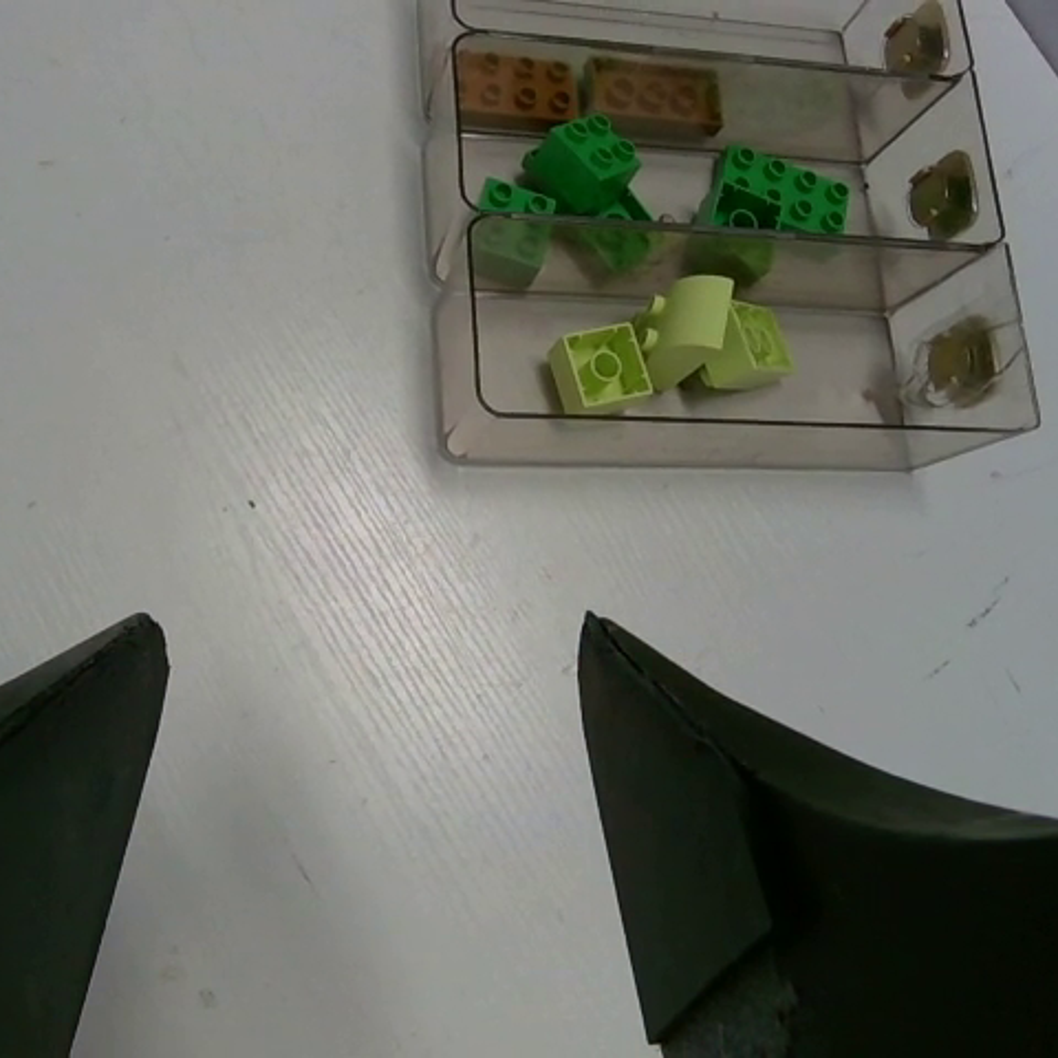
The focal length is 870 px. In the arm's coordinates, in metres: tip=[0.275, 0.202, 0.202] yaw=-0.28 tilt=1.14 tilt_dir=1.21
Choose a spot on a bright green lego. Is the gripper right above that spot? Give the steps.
Bright green lego: at (598, 364)
Going straight down, the gripper lands at: (297, 704)
Gap right in the picture ≈ 0.119 m
Gap up in the picture ≈ 0.141 m
Picture right, in the arm's axes = (cos(yaw), sin(yaw)) = (cos(-0.28), sin(-0.28)) = (0.961, -0.276)
Picture up, in the arm's axes = (-sin(yaw), cos(yaw)) = (0.276, 0.961)
Move = gap right · picture right + gap up · picture up = 0.119 · (0.961, -0.276) + 0.141 · (0.276, 0.961) = (0.153, 0.103) m
New position = tip + move = (0.275, 0.202) + (0.153, 0.103) = (0.428, 0.305) m
Distance to move = √(0.153² + 0.103²) = 0.184 m
Lined up (within 0.02 m)? 0.184 ≥ 0.02, so no
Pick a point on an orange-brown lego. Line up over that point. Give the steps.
Orange-brown lego: at (510, 93)
Going straight down, the gripper lands at: (297, 704)
Gap right in the picture ≈ 0.083 m
Gap up in the picture ≈ 0.272 m
Picture right, in the arm's axes = (cos(yaw), sin(yaw)) = (cos(-0.28), sin(-0.28)) = (0.961, -0.276)
Picture up, in the arm's axes = (-sin(yaw), cos(yaw)) = (0.276, 0.961)
Move = gap right · picture right + gap up · picture up = 0.083 · (0.961, -0.276) + 0.272 · (0.276, 0.961) = (0.155, 0.238) m
New position = tip + move = (0.275, 0.202) + (0.155, 0.238) = (0.430, 0.440) m
Distance to move = √(0.155² + 0.238²) = 0.284 m
Already lined up (within 0.02 m)? 0.284 ≥ 0.02, so no
